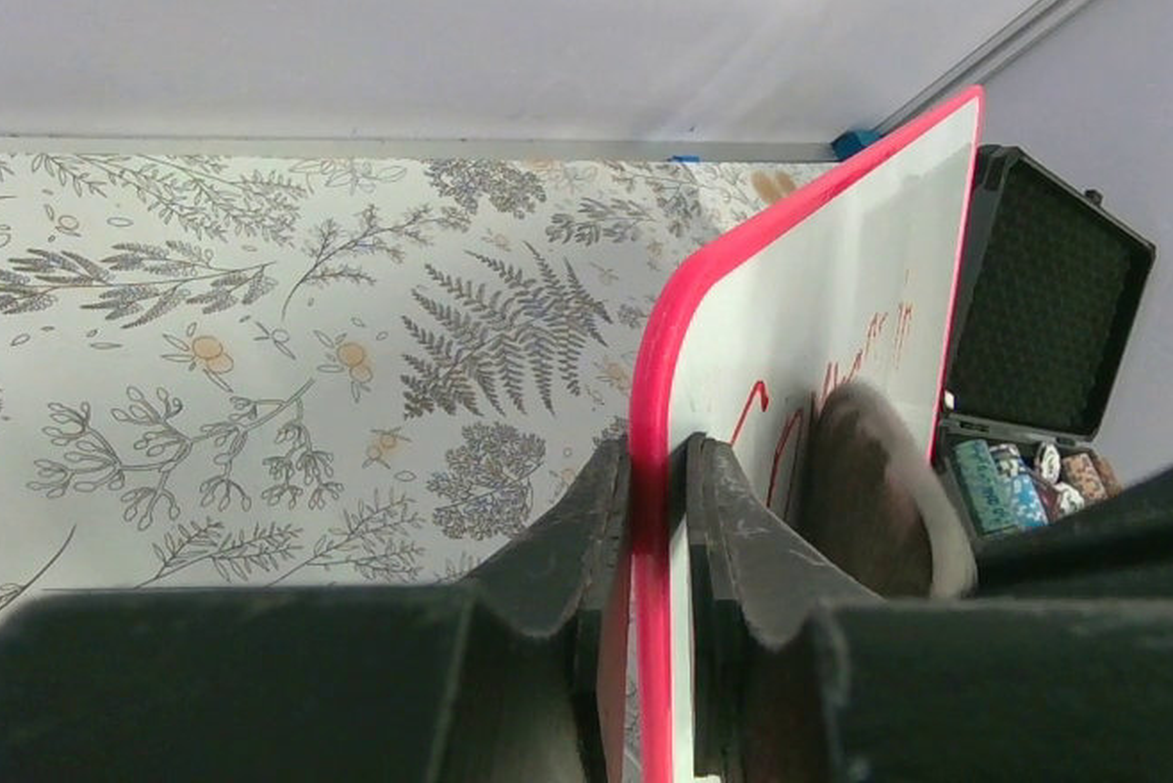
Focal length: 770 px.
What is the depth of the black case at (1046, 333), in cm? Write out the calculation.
Real size ~ 23.1 cm
Edges: (1030, 450), (1068, 185)
Size in the image = sqrt((1068 - 1030)**2 + (450 - 185)**2) = 268 px
Distance from the camera = focal length * real size / size in the image = 770 * 23.1 / 268 = 66.4 cm
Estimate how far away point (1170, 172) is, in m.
0.77
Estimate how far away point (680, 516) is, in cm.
13.9
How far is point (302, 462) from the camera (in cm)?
31.0
